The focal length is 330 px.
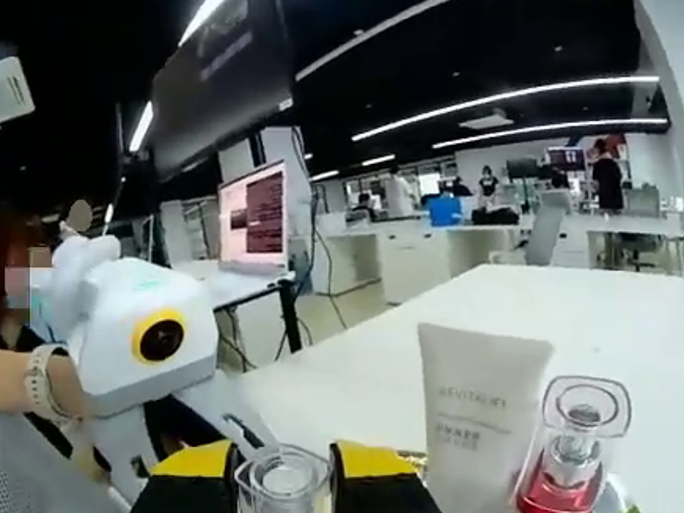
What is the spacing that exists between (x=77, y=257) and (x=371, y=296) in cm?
343.0

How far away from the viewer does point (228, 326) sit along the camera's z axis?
79.78 inches

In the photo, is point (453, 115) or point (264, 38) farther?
point (453, 115)

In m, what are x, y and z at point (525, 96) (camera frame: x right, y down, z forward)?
(2.685, -2.307, 3.827)

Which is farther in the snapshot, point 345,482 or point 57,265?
point 57,265

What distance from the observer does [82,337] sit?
111 millimetres

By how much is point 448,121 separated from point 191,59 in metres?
4.725

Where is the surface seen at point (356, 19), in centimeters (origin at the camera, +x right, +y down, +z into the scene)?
(23.2, -218.3, 250.5)

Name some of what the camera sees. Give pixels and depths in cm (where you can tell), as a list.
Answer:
- tall white squeeze tube (480, 414): 11.6 cm
- red-collared pump bottle (570, 461)

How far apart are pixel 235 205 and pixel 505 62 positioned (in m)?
3.986

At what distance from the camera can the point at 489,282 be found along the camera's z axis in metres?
0.900

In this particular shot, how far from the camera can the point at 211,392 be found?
0.526 feet

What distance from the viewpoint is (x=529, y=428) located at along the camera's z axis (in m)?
0.102

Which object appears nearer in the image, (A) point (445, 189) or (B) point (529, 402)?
(B) point (529, 402)

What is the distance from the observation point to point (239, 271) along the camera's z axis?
77.9 cm

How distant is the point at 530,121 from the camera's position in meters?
4.277

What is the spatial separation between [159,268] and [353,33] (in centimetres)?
338.2

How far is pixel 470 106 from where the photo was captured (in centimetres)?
423.7
